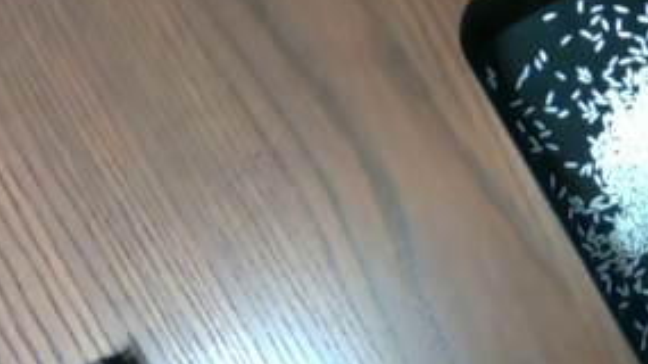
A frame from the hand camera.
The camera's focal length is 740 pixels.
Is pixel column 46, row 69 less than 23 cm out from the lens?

No

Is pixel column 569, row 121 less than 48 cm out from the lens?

Yes

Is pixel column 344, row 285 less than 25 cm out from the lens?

No

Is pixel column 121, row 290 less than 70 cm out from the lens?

Yes

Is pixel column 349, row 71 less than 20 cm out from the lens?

No

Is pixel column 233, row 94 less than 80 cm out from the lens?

Yes

